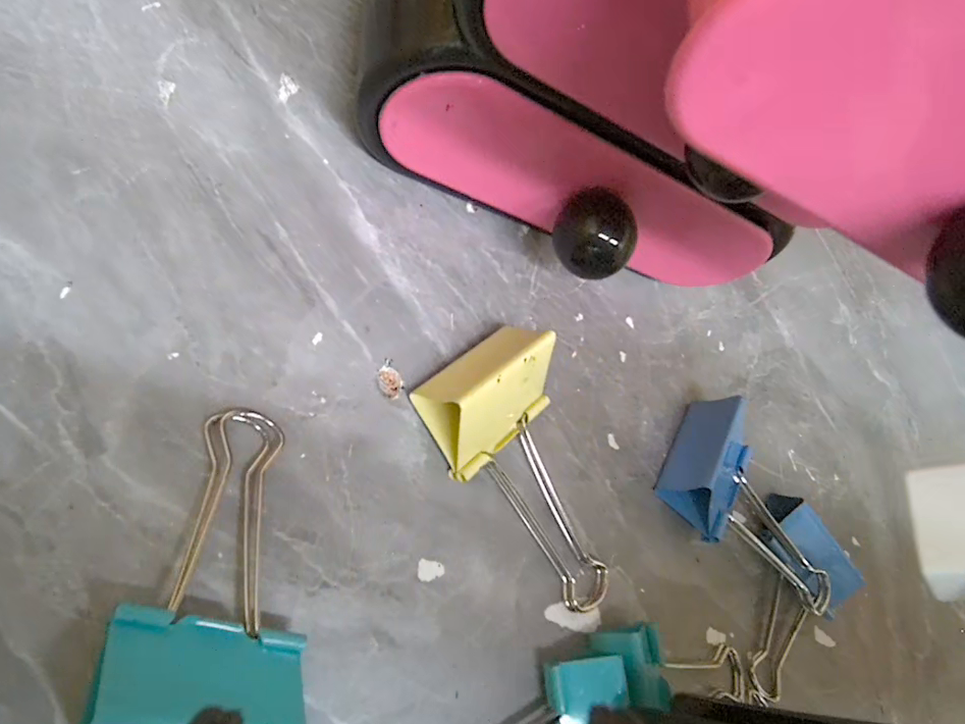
If the teal binder clip at (177, 666) were slid straight toward the yellow clip at (483, 398), would it move right or left across the image?
Answer:
Right
Scrolling through this picture from its upper end, which of the teal binder clip at (177, 666) or the yellow clip at (483, 398) do you come across first?
Answer:
The yellow clip
Should a rope on the teal binder clip at (177, 666) be pulled rightwards to centre it in the frame?
Answer:
Yes
